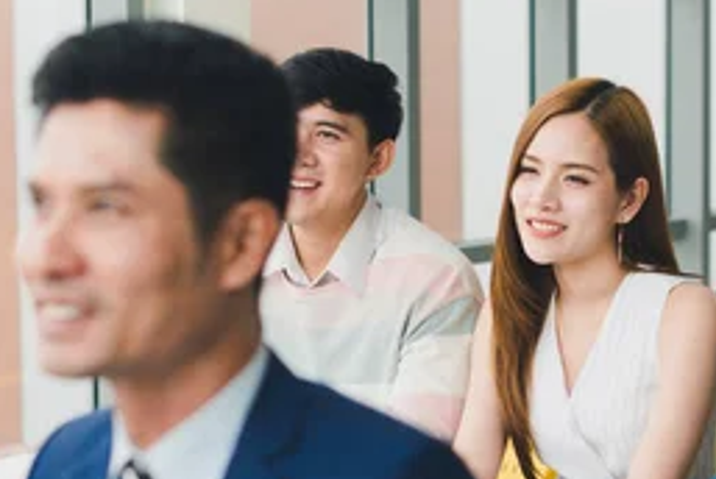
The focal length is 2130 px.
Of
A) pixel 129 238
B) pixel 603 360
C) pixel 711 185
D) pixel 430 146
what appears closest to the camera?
pixel 129 238

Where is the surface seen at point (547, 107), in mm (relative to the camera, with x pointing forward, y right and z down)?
(3296, 294, -205)

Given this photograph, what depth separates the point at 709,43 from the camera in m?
7.30

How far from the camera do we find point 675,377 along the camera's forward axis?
3.18 meters

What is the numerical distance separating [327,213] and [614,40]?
3.49 m

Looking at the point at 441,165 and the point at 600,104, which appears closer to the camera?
the point at 600,104

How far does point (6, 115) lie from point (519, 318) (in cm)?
197

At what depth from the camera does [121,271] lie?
4.38ft

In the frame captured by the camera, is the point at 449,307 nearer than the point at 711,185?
Yes

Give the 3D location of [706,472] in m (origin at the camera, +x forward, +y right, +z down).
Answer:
(3.31, 0.54, 0.36)

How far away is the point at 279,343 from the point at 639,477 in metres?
0.91

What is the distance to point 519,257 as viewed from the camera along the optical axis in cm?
335

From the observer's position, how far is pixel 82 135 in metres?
1.37

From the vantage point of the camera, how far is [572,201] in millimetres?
3245

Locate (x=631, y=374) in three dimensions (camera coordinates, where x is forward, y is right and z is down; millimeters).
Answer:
(3239, 416, 206)

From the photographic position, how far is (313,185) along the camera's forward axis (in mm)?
3763

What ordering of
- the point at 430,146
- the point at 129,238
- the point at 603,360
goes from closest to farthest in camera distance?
the point at 129,238 < the point at 603,360 < the point at 430,146

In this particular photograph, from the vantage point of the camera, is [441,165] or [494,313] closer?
[494,313]

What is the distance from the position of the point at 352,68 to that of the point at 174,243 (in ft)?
8.11

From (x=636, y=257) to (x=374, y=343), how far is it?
1.98ft

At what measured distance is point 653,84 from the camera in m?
7.30

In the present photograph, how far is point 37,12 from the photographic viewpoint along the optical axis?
16.8 feet

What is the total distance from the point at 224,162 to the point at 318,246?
242cm
